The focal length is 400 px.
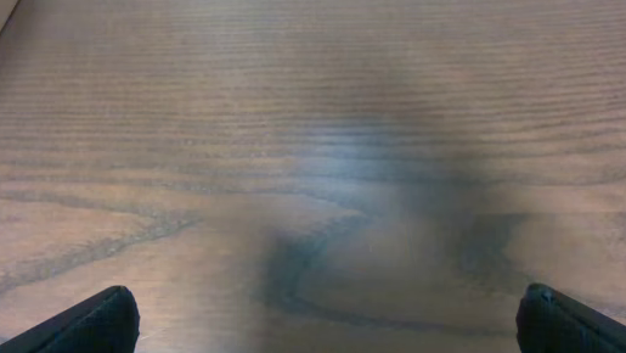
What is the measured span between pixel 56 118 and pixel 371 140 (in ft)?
0.560

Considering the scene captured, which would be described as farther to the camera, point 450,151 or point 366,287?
point 450,151

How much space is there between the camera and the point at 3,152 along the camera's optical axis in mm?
207

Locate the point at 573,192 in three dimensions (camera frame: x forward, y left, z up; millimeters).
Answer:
(191, -129, -8)

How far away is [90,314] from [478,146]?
18.5cm

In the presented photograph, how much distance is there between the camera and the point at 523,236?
7.18 inches

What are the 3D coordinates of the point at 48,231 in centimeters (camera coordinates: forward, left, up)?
(18.8, 12.5, -2.6)

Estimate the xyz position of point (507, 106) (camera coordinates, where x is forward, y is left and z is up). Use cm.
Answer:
(21.4, -10.7, 3.9)

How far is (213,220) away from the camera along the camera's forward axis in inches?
7.44

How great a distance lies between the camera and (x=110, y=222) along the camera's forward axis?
0.623 feet

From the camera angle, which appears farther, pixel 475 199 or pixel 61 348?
pixel 475 199

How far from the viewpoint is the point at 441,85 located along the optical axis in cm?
22.1

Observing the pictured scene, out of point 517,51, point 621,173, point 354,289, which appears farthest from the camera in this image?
point 517,51

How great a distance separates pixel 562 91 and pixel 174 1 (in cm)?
24.1

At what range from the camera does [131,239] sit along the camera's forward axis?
186 millimetres

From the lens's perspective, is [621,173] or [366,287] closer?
[366,287]

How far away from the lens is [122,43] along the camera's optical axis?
0.781ft

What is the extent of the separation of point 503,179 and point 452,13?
0.378 ft

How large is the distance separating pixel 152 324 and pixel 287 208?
0.077 meters

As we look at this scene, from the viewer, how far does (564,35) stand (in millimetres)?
235

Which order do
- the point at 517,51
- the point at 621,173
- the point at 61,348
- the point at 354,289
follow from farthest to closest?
the point at 517,51, the point at 621,173, the point at 354,289, the point at 61,348

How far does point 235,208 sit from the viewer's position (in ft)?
0.629

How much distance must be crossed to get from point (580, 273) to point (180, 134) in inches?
8.08
